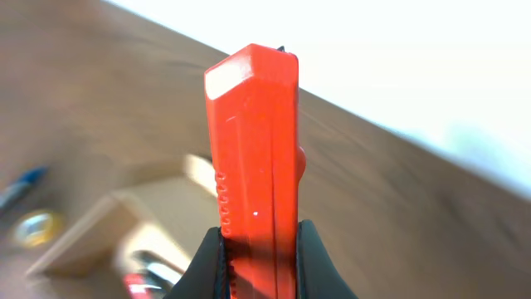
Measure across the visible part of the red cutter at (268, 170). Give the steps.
Physical span ≈ 2.8 cm
Opposite edges: (216, 175), (303, 168)
Span in pixels = √((303 - 216)² + (175 - 168)²) = 87 px
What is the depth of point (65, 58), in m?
0.703
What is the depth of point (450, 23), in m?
0.279
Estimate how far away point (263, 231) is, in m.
0.087
